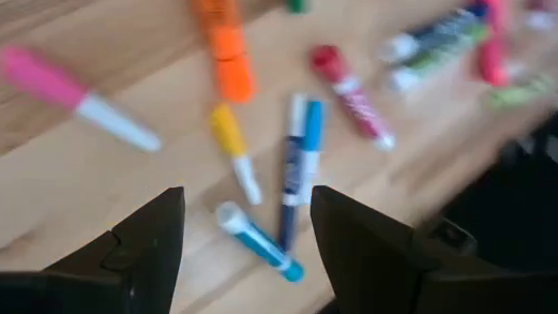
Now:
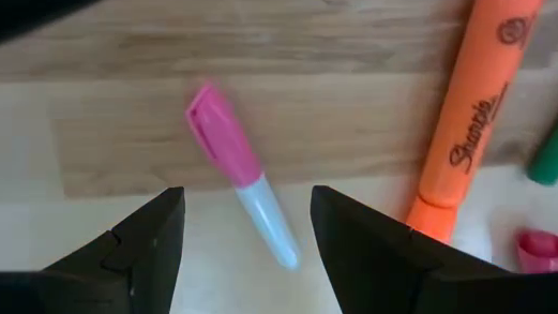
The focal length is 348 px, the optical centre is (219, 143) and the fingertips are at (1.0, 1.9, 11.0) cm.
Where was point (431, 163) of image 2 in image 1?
[207, 31]
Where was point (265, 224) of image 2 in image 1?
[116, 127]
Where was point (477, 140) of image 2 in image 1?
[224, 2]
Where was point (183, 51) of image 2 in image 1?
out of view
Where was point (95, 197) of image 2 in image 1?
out of view
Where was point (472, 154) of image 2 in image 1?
[227, 13]
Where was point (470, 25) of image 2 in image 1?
out of view
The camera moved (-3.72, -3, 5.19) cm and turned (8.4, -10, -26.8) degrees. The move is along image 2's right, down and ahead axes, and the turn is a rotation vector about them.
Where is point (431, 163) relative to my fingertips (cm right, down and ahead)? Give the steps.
In image 1: (207, 31)
Lens distortion: small
Without the rotation = (207, 31) rotated by (-8.4, 10, 26.8) degrees = (305, 102)
Parallax in x = 305 - 431 = -126 px
Pixels from centre = 305 - 219 = 86 px
Depth = (focal length · move right - pixels from centre · move ahead) / parallax = (348 · (-3.72) - 86 · 5.19) / (-126) = (-1294.56 - 446.34) / (-126) = -1740.9 / (-126) = 13.8 cm
Right of the camera = (x - centre x) · depth / focal length = (431 - 219) · 13.8 / 348 = 8.4 cm
Down from the camera = (y - centre y) · depth / focal length = (163 - 143) · 13.8 / 348 = 0.8 cm
Offset = (right, down, depth) - fingertips = (8.4, 0.8, 13.8) - (1.0, 1.9, 11.0) = (7.4, -1.1, 2.8) cm
Would closing now pinch that exact spot? no
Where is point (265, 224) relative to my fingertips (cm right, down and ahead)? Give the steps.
In image 1: (116, 127)
Lens distortion: small
Without the rotation = (116, 127) rotated by (-8.4, 10, 26.8) degrees = (184, 147)
Parallax in x = 184 - 265 = -81 px
Pixels from centre = 184 - 219 = -35 px
Depth = (focal length · move right - pixels from centre · move ahead) / parallax = (348 · (-3.72) - (-35) · 5.19) / (-81) = (-1294.56 - (-181.65)) / (-81) = -1112.91 / (-81) = 13.7 cm
Right of the camera = (x - centre x) · depth / focal length = (265 - 219) · 13.7 / 348 = 1.8 cm
Down from the camera = (y - centre y) · depth / focal length = (224 - 143) · 13.7 / 348 = 3.2 cm
Offset = (right, down, depth) - fingertips = (1.8, 3.2, 13.7) - (1.0, 1.9, 11.0) = (0.8, 1.3, 2.7) cm
Would closing now pinch that exact spot? no
